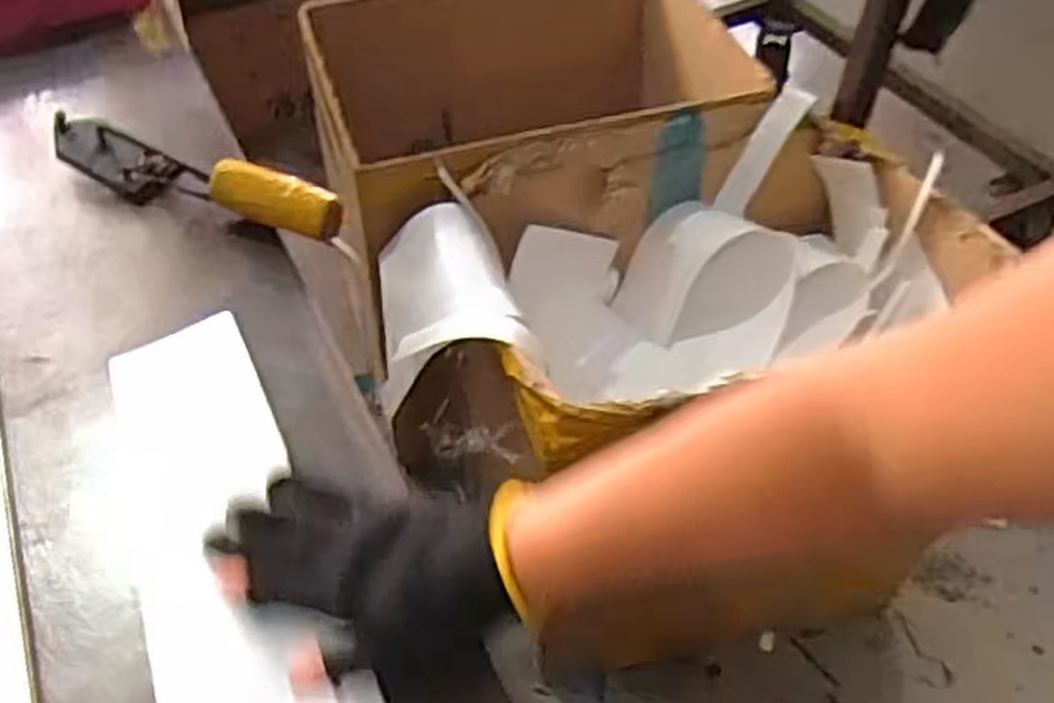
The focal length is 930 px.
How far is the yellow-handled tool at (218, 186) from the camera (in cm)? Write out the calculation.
Edges: (53, 144), (342, 226)
Actual span across the line of sight ≈ 23.0 cm
Span in the image = sqrt((342 - 53)^2 + (226 - 144)^2) = 300 px
Distance from the camera = focal length * actual span / span in the image = 930 * 23.0 / 300 = 71.3 cm
